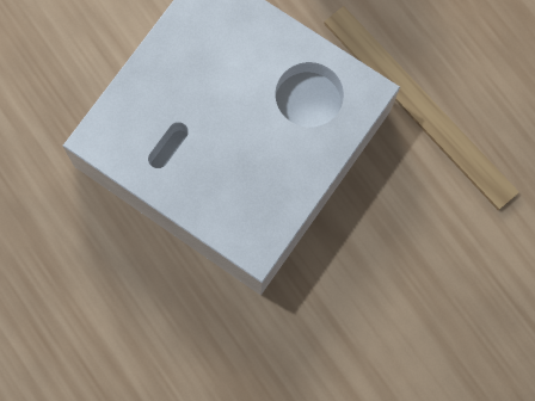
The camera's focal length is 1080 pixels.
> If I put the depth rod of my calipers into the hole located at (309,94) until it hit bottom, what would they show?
13 mm
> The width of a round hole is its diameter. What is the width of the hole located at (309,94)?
31 mm
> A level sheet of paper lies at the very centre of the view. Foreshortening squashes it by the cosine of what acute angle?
14°
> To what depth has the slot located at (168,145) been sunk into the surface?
13 mm
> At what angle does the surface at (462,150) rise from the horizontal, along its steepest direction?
0°
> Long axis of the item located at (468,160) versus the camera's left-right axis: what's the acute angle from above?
49°
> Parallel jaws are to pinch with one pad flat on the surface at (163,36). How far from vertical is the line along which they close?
0°
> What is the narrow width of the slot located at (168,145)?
9 mm
